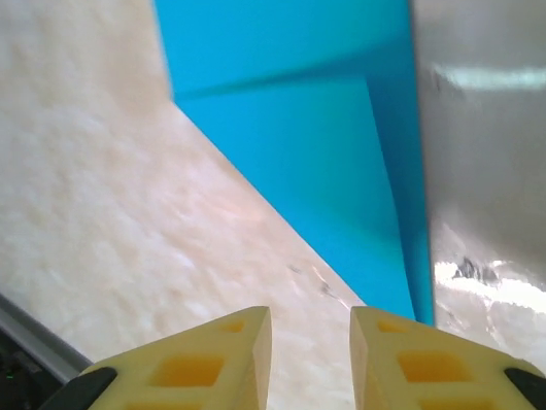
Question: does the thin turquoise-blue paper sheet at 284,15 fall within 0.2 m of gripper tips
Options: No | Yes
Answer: Yes

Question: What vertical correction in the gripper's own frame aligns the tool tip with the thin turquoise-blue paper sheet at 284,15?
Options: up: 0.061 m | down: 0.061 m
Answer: up: 0.061 m

